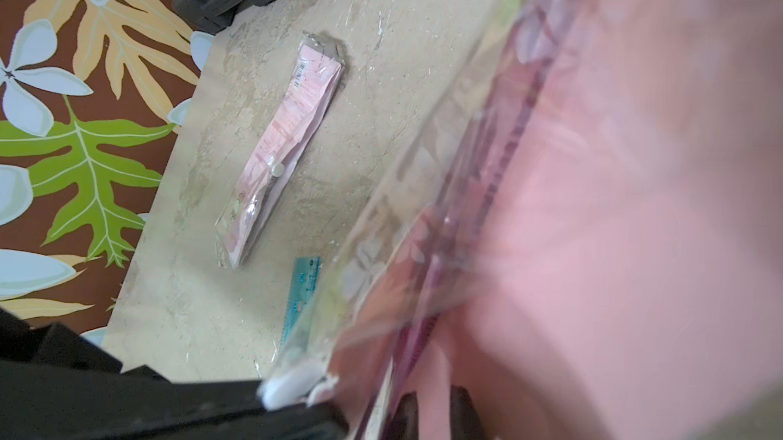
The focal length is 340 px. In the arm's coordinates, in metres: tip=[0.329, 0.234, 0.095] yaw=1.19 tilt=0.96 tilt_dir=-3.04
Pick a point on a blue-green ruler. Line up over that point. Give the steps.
Blue-green ruler: at (309, 263)
Going straight down, the gripper lands at: (530, 389)
Gap right in the picture ≈ -0.178 m
Gap up in the picture ≈ 0.078 m
Picture right, in the arm's axes = (cos(yaw), sin(yaw)) = (cos(1.19), sin(1.19)) = (0.372, 0.928)
Picture up, in the arm's axes = (-sin(yaw), cos(yaw)) = (-0.928, 0.372)
Move = gap right · picture right + gap up · picture up = -0.178 · (0.372, 0.928) + 0.078 · (-0.928, 0.372) = (-0.139, -0.136) m
New position = tip + move = (0.329, 0.234) + (-0.139, -0.136) = (0.190, 0.098) m
Distance to move = √((-0.139)² + (-0.136)²) = 0.194 m
Lined up to begin with (within 0.02 m)? 0.194 ≥ 0.02, so no
